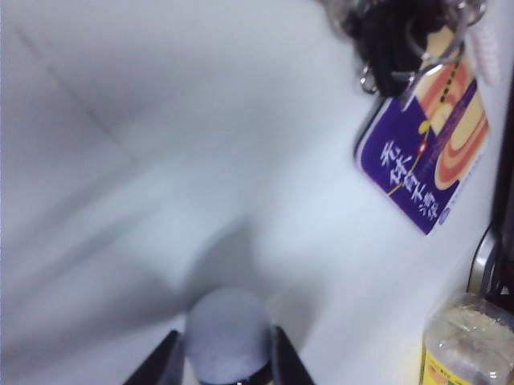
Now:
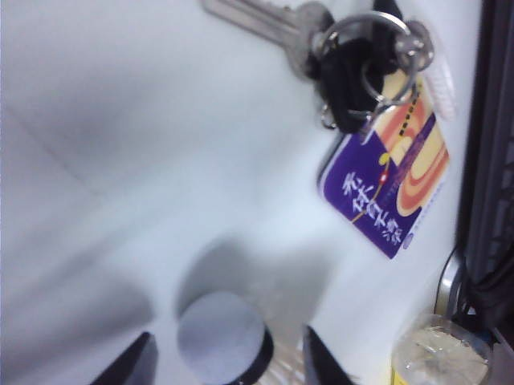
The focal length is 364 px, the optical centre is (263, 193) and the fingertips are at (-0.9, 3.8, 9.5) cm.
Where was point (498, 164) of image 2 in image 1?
out of view
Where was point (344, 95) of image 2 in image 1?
[387, 54]
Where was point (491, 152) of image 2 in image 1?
out of view
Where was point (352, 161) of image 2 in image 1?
[391, 129]
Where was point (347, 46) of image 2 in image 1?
[390, 1]
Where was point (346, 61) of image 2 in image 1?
[390, 17]
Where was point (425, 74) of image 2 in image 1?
[471, 33]
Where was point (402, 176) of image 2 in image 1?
[441, 147]
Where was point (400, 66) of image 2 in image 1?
[447, 23]
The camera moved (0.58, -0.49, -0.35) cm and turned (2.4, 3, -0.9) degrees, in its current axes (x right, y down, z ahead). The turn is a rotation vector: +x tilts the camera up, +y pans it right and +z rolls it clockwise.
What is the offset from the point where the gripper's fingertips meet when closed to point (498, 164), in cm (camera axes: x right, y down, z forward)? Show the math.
Match in image 1: out of view, so can't triangulate
Depth by eye ≈ 21.7 cm
Right of the camera = (x - centre x) * depth / focal length = (498 - 263) * 21.7 / 364 = 14.0 cm
Down from the camera = (y - centre y) * depth / focal length = (164 - 193) * 21.7 / 364 = -1.7 cm
Offset = (right, down, depth) - fingertips = (14.0, -1.7, 21.7) - (-0.9, 3.8, 9.5) = (14.9, -5.5, 12.2) cm
If I closed now, would that point be between the fingertips? no
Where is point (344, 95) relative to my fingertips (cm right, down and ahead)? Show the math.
Match in image 1: (387, 54)
Lens distortion: small
With the camera's turn undone = (387, 54) rotated by (-2.4, -3, 0.9) degrees = (366, 75)
Parallax in x = 366 - 344 = 22 px
Pixels from centre = 366 - 263 = 103 px
Depth = (focal length * move right - pixels from centre * move ahead) / parallax = (364 * 0.58 - 103 * (-0.35)) / 22 = (211.12 - (-36.05)) / 22 = 247.17 / 22 = 11.2 cm
Right of the camera = (x - centre x) * depth / focal length = (344 - 263) * 11.2 / 364 = 2.5 cm
Down from the camera = (y - centre y) * depth / focal length = (95 - 193) * 11.2 / 364 = -3.0 cm
Offset = (right, down, depth) - fingertips = (2.5, -3.0, 11.2) - (-0.9, 3.8, 9.5) = (3.4, -6.8, 1.7) cm
If I closed now, would that point be between the fingertips? no
